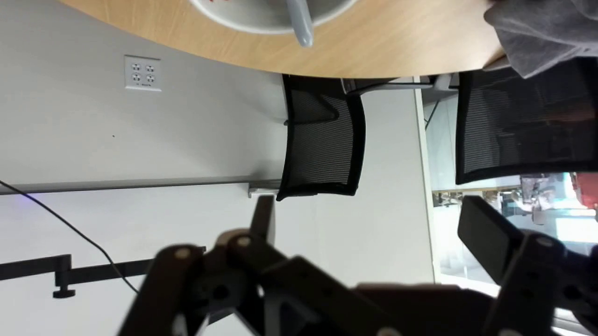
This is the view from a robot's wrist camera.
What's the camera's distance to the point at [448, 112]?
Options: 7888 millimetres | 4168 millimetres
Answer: 4168 millimetres
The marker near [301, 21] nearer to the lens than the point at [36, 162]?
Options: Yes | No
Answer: Yes
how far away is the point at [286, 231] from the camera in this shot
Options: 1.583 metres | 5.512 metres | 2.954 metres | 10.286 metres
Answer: 1.583 metres
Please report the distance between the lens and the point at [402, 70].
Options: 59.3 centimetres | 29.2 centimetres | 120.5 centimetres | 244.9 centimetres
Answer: 59.3 centimetres
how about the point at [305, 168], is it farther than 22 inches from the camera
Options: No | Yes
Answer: Yes
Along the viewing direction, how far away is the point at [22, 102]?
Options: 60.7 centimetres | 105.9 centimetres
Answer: 105.9 centimetres
